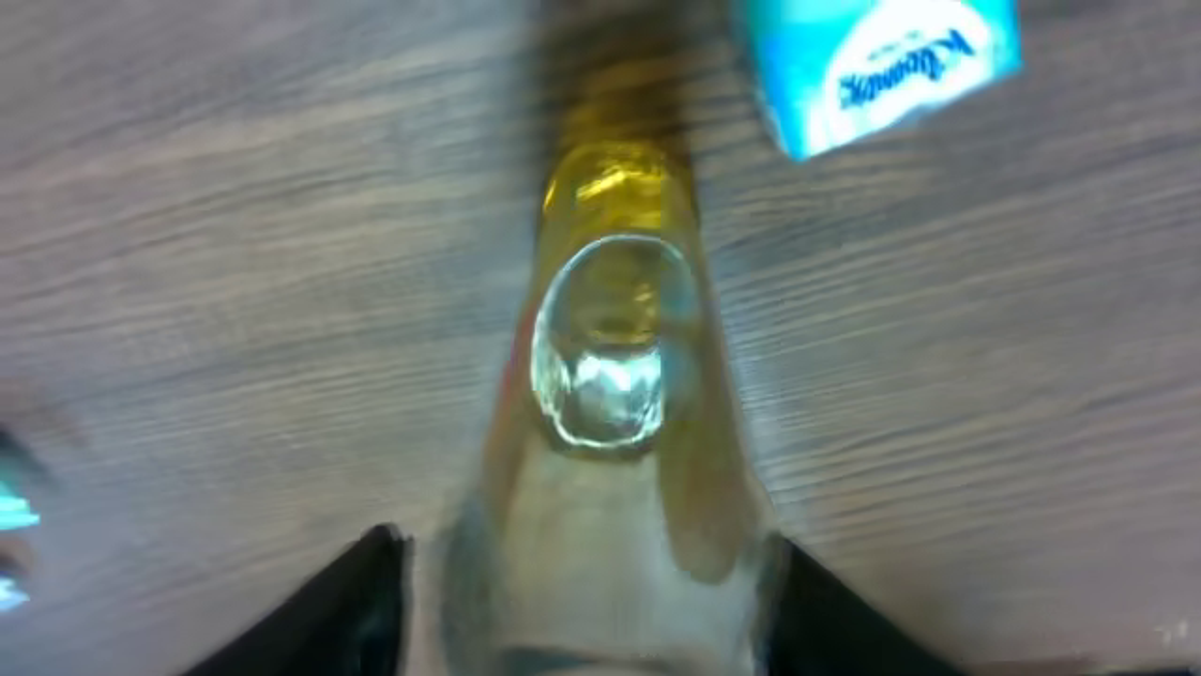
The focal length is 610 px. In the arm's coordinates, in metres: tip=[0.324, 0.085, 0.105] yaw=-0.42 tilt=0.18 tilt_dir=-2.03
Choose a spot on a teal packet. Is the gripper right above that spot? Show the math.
Teal packet: pixel (860, 62)
Going straight down, the gripper lands at: (599, 243)
Error right in the picture ≈ 0.057 m
Error up in the picture ≈ 0.056 m
Picture right, in the arm's axes = (cos(yaw), sin(yaw)) = (cos(-0.42), sin(-0.42)) = (0.913, -0.408)
Picture up, in the arm's axes = (-sin(yaw), cos(yaw)) = (0.408, 0.913)
Move = error right × picture right + error up × picture up = 0.057 × (0.913, -0.408) + 0.056 × (0.408, 0.913) = (0.075, 0.028) m
Goal = tip + move = (0.324, 0.085) + (0.075, 0.028) = (0.399, 0.113) m
Distance to move = √(0.075² + 0.028²) = 0.080 m
Lined up (within 0.02 m)? 0.080 ≥ 0.02, so no
